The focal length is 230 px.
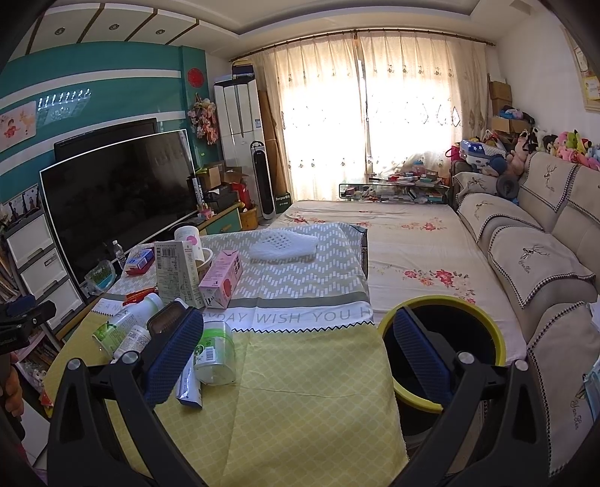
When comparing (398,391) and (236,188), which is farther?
(236,188)

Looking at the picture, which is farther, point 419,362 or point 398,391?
point 398,391

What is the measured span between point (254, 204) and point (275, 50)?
6.941 ft

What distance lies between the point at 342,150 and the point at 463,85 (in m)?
1.820

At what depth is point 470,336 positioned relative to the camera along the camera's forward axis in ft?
1.025

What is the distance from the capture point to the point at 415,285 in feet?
3.606

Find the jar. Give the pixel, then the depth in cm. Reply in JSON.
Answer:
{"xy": [216, 348], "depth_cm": 23.3}

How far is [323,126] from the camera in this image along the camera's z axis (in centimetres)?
255.9

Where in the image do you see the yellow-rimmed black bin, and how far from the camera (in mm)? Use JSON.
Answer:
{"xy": [484, 337], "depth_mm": 280}

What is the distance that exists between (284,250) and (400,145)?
254.1cm

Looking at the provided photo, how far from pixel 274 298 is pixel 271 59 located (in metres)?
3.169

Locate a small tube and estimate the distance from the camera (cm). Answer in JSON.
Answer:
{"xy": [189, 386], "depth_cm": 20.8}

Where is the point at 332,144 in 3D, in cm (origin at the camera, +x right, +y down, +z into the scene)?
(42.4, -123.6, 263.3)

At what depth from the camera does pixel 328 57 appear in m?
2.080

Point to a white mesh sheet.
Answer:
[285, 245]

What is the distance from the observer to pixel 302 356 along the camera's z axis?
267mm

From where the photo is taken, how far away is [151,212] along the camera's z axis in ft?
5.431

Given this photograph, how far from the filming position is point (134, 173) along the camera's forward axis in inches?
56.84

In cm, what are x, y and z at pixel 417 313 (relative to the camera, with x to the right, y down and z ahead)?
(22.2, 12.7, 37.5)

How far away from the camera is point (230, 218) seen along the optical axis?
2236 millimetres

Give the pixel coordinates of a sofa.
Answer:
(544,270)

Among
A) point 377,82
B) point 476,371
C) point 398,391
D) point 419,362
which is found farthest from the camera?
point 377,82
